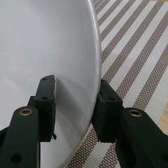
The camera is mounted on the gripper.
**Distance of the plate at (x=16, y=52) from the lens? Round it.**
12 centimetres from the camera.

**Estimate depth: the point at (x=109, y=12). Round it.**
I'd estimate 28 centimetres.

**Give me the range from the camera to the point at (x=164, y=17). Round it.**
The depth is 25 centimetres.

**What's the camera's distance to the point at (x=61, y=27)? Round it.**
9 centimetres or so.

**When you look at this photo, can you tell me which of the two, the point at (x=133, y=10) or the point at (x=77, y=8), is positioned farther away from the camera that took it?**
It would be the point at (x=133, y=10).

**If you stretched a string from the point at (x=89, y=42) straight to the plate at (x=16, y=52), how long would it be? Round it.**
7 centimetres

